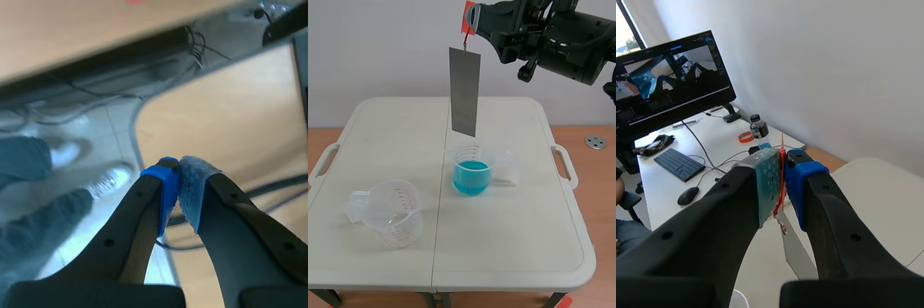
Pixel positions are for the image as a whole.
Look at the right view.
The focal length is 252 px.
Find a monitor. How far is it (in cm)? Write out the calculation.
Pixel: (665, 67)
Edges: (646, 49), (668, 125)
Size in the image = sqrt((668 - 646)**2 + (125 - 49)**2) = 79 px
Physical size ~ 36.1 cm
Distance from the camera = focal length * physical size / size in the image = 252 * 36.1 / 79 = 115.2 cm
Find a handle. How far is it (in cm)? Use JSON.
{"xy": [782, 167], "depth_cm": 12.8}
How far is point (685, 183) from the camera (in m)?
1.103
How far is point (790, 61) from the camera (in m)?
0.988
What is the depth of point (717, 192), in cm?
8.6
